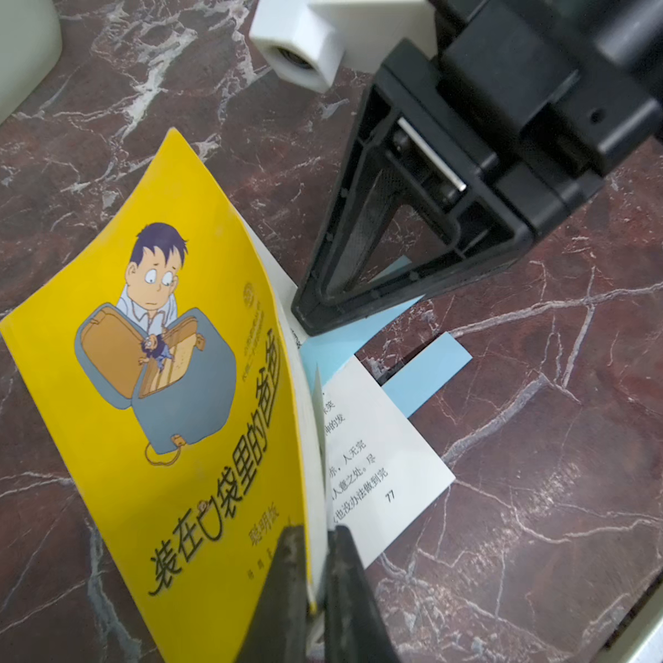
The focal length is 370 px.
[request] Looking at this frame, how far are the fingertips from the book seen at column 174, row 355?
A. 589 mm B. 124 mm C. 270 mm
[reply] B. 124 mm
